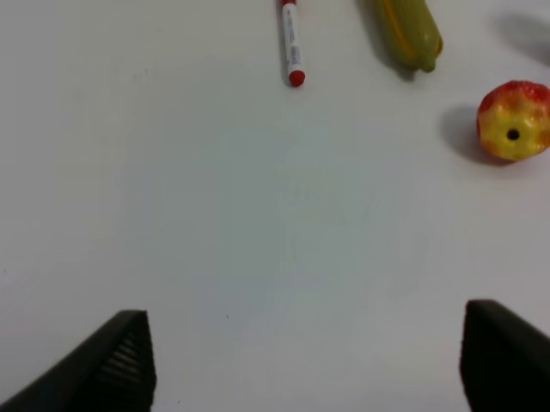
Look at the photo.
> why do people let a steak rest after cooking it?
resting helps the meat hold on to its juices when you cut it.
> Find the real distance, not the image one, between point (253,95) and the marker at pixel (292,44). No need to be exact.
0.08 m
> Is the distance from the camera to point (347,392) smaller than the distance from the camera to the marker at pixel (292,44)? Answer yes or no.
Yes
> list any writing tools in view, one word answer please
marker
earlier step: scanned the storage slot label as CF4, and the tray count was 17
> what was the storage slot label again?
the storage slot label was CF4.
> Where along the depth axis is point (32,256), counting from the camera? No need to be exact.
0.40 m
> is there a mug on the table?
no, there's no mug on the table.
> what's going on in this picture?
a gripper's two dark fingers are over a pale surface, with a white and red marker, a green elongated vegetable-like thing and a red and yellow apple-like fruit near the top and right.
